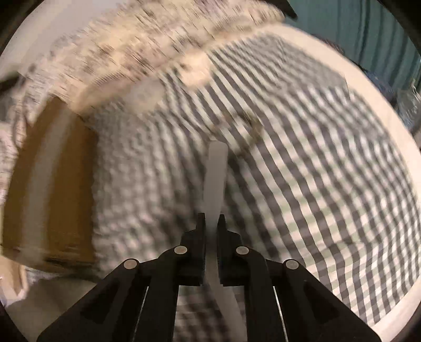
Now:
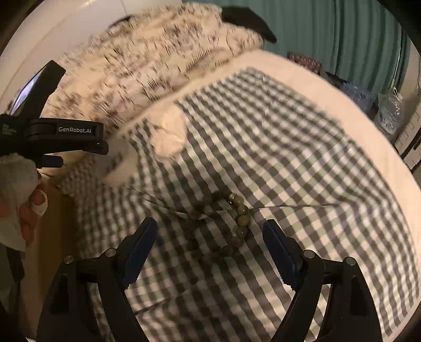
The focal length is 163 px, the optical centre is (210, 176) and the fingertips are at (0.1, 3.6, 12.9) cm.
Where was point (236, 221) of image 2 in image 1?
[249, 133]
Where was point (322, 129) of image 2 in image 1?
[327, 77]
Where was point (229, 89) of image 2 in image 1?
[249, 45]
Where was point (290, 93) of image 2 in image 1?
[301, 51]
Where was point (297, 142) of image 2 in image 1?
[304, 84]
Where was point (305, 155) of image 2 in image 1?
[311, 93]
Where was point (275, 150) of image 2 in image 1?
[286, 88]
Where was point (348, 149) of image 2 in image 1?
[349, 94]
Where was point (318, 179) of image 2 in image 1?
[321, 110]
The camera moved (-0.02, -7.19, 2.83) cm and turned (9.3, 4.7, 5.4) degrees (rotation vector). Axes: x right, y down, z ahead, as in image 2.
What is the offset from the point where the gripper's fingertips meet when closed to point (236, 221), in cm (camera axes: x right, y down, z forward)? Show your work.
Match in image 1: (249, 133)
Lens distortion: too large to triangulate
Depth by eye ~ 16.2 cm
Right of the camera ~ 2.7 cm
Down from the camera ~ 4.7 cm
From the fingertips = (right, down, depth) - fingertips = (2.7, 4.7, 16.2) - (0.1, 3.6, 12.9) = (2.6, 1.1, 3.3) cm
Is that point where the fingertips would close? no
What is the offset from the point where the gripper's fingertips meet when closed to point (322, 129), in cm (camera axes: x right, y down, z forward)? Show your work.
Match in image 1: (327, 77)
Lens distortion: too large to triangulate
Depth by eye ~ 16.6 cm
Right of the camera ~ 14.4 cm
Down from the camera ~ -6.1 cm
From the fingertips = (right, down, depth) - fingertips = (14.4, -6.1, 16.6) - (0.1, 3.6, 12.9) = (14.3, -9.7, 3.7) cm
Is that point where the fingertips would close? no
